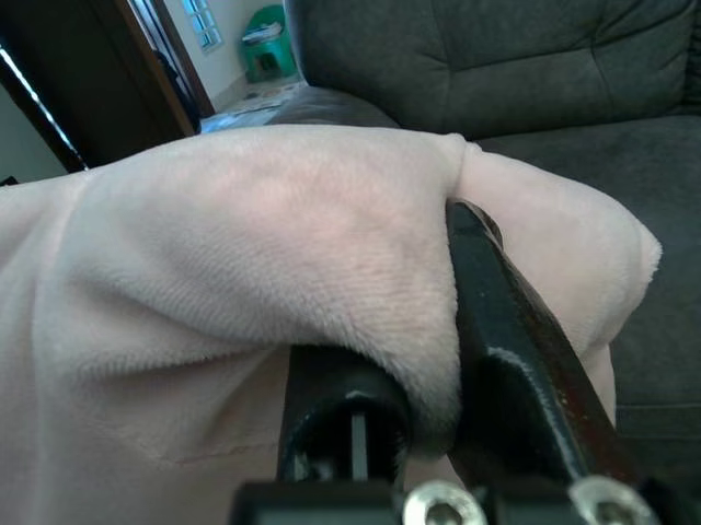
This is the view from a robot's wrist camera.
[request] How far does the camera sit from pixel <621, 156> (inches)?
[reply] Roughly 24.9in.
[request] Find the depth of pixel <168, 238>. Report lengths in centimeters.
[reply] Maybe 6.3cm.
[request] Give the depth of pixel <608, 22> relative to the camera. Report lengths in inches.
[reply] Its depth is about 27.7in.
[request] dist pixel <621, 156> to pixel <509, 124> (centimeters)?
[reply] Somewhere around 21.6cm.
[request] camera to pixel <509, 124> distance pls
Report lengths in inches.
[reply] Roughly 31.4in from the viewpoint.
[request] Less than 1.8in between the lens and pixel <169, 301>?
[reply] No
